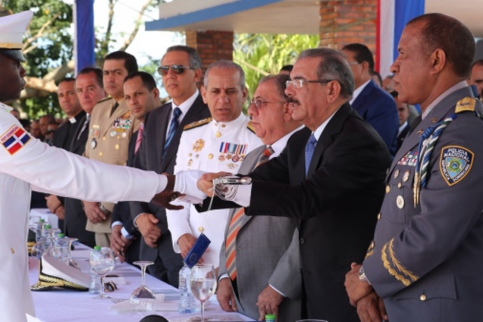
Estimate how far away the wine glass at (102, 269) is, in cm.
365.2
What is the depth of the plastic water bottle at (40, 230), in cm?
519.9
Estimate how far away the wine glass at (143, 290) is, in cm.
324.2
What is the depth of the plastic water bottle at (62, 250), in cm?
408.2
